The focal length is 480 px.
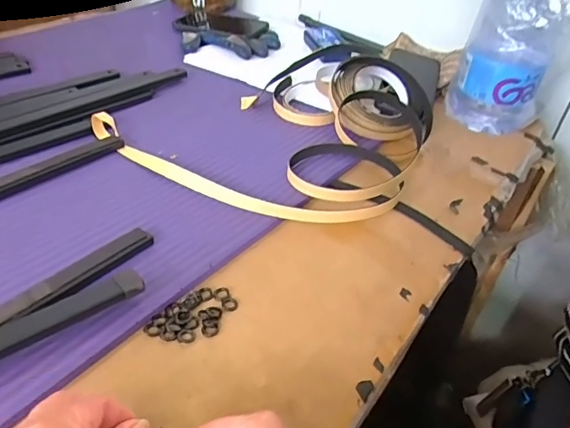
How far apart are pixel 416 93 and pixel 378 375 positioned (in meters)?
0.411

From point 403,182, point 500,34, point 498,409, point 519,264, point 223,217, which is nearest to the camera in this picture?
point 223,217

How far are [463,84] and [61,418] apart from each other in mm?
622

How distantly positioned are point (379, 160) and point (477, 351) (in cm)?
64.3

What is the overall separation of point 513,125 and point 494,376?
0.421 m

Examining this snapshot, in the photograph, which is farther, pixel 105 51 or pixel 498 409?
pixel 105 51

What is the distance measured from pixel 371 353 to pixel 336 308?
4.3cm

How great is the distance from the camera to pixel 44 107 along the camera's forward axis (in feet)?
2.004

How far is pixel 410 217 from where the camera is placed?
0.509m

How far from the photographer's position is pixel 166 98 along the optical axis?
68.5 centimetres

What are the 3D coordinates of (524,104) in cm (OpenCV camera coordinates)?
(32.7, -14.9, 66.0)

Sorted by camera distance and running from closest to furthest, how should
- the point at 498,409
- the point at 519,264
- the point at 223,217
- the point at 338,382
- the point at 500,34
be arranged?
the point at 338,382
the point at 223,217
the point at 500,34
the point at 498,409
the point at 519,264

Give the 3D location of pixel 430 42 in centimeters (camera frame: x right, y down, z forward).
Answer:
(24.4, -28.8, 81.2)

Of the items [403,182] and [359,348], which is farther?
[403,182]

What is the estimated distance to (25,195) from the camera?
47.8 centimetres

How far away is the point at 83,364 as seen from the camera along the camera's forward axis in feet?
1.092

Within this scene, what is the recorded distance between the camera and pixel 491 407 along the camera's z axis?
71.3 cm

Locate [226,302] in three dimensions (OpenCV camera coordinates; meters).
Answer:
(-0.047, 0.071, 0.388)

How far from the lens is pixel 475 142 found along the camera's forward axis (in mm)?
646

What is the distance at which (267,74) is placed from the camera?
0.763m

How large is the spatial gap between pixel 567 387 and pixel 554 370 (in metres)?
0.045

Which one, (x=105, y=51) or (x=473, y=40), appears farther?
(x=105, y=51)

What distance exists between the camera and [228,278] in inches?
16.12
